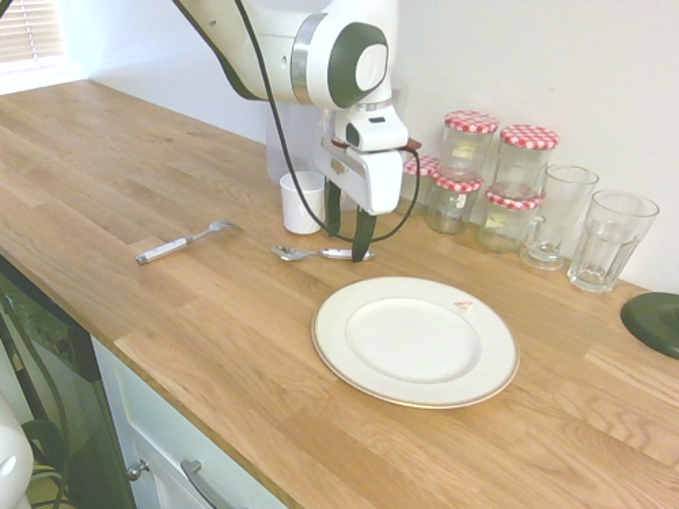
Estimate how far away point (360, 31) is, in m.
0.548
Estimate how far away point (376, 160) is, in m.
0.646
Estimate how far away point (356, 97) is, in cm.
57.9
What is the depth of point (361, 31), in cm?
54.9
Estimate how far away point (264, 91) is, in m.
0.614
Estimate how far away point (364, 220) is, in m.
0.725
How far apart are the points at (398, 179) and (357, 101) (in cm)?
11.7
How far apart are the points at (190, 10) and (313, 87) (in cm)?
14.3
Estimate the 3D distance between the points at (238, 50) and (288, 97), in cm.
7.2
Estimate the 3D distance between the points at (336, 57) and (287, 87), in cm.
6.8
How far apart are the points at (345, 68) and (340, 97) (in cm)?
2.9
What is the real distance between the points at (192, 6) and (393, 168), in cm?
29.1
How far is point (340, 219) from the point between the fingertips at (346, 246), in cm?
4.8
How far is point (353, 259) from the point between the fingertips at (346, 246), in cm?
4.9
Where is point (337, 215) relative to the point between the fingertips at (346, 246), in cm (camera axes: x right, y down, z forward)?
-1.3, -5.0, 1.0
